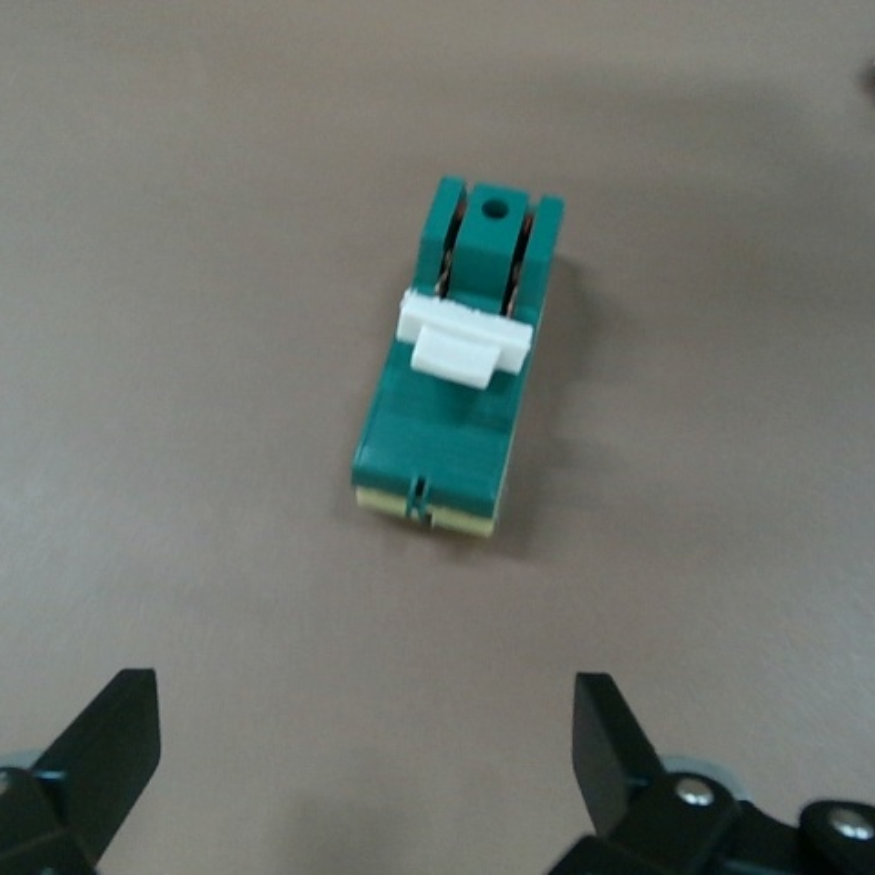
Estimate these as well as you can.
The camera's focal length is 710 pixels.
With the gripper as reference, the switch sits to the right.
The distance from the camera to the switch comes out to 8.3 inches.
For the jaws to point directly at the switch, the camera frame direction is up.
